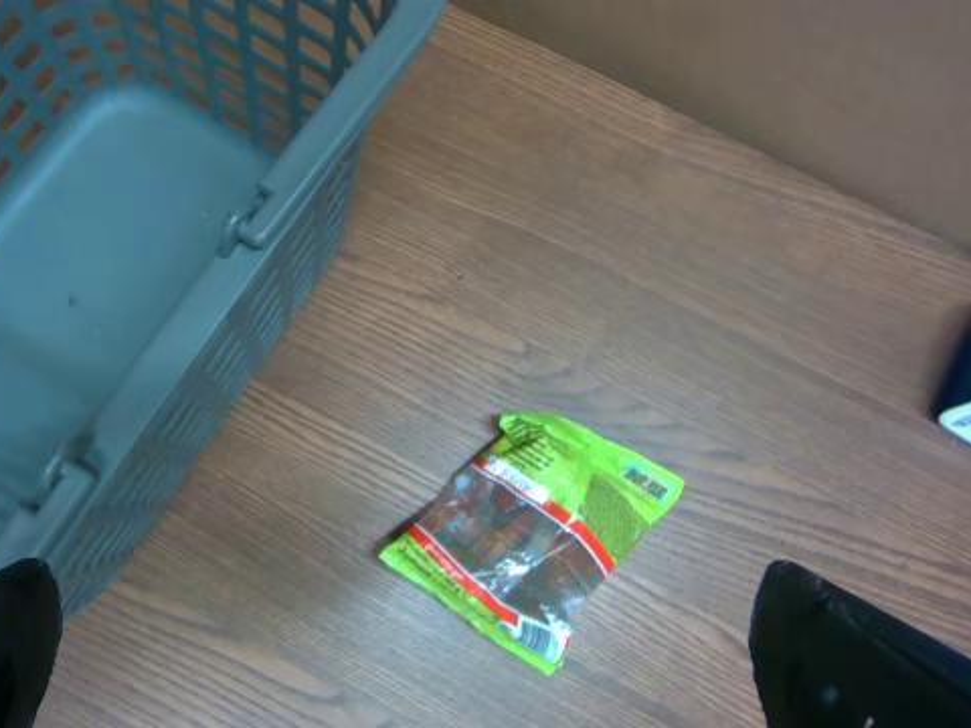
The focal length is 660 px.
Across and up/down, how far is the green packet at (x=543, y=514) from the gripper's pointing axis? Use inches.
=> 3.9 inches right, then 8.4 inches down.
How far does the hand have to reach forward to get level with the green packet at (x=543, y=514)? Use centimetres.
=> 28.3 centimetres.
